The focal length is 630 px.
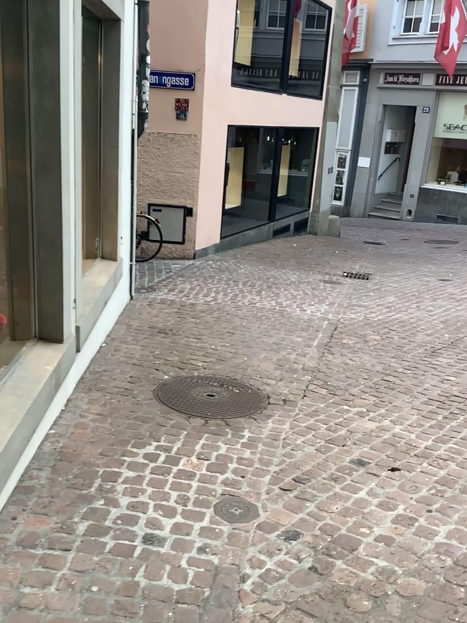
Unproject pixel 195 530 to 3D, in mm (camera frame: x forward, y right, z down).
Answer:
(2495, -155, 873)

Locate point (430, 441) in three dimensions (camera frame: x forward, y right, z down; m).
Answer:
(3.35, 1.04, 0.69)

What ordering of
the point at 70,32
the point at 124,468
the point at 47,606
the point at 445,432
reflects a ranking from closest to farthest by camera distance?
the point at 47,606
the point at 124,468
the point at 70,32
the point at 445,432

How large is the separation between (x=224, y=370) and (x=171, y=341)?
69cm

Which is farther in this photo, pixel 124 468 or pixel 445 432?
pixel 445 432

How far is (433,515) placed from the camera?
8.60ft

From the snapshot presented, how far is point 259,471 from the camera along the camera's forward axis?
302 centimetres

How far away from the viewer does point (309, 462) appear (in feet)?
10.3

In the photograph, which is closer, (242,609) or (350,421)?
(242,609)

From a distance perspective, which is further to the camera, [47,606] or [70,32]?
[70,32]

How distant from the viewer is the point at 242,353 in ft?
15.8

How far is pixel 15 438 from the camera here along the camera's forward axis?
256 centimetres

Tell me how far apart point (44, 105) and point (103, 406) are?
1.67 m

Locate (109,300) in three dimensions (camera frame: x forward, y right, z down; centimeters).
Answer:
(484, -97, -9)

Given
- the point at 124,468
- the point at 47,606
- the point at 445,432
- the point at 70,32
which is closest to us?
the point at 47,606

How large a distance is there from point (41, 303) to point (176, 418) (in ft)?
3.26

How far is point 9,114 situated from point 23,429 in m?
1.59

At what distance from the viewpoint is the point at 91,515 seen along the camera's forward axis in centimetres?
251

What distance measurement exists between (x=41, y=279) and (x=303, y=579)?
6.79 feet

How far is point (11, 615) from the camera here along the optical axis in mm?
1946

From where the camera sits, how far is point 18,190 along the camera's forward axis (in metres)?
3.24

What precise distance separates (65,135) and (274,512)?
7.07 feet

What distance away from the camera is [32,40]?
3.02 meters
